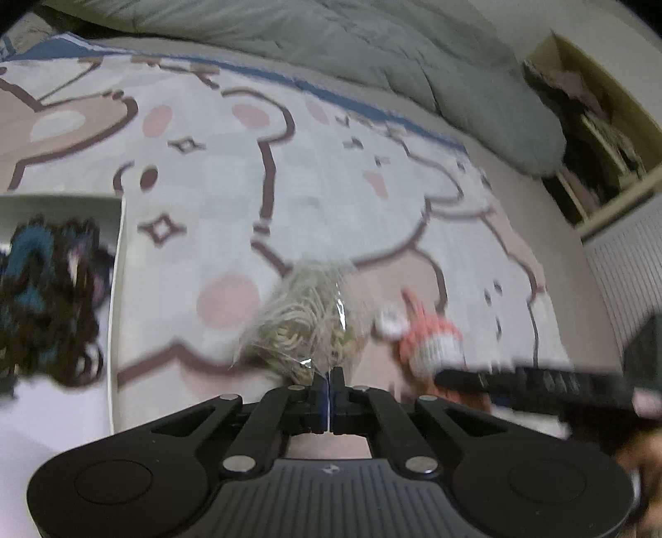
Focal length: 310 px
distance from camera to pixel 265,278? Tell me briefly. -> The camera is 22.2 centimetres from pixel 265,278.
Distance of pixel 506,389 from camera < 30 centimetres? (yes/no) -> Yes.
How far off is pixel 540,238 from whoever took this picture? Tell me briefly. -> Close to 63.1 centimetres.
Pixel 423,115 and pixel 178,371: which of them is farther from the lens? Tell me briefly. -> It's pixel 423,115.
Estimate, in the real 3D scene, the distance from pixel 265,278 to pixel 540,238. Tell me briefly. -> About 71.5 centimetres apart.
